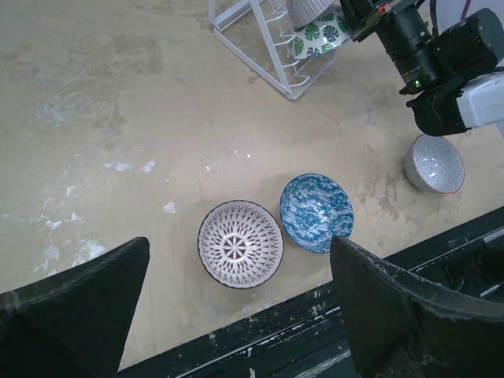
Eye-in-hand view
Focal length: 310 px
sideways offset the green-and-white bowl at column 324, row 35 vs gripper
(in cm)
11.7 centimetres to the right
